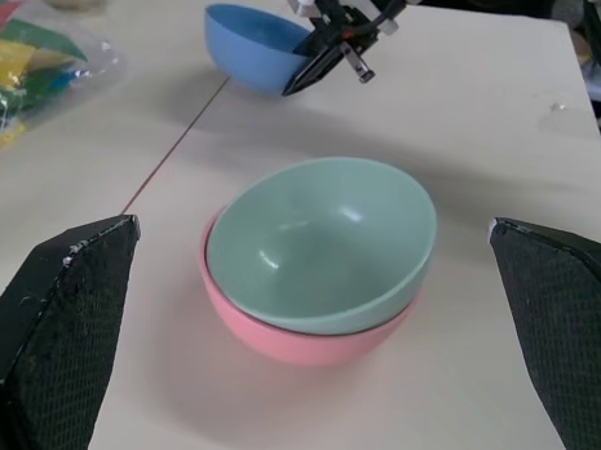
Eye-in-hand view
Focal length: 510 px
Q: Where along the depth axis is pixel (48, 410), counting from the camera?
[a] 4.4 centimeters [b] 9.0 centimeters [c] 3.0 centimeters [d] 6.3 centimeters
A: [d]
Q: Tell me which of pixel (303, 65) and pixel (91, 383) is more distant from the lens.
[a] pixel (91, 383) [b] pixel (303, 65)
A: [b]
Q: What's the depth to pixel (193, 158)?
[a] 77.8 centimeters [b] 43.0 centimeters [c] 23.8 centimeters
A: [b]
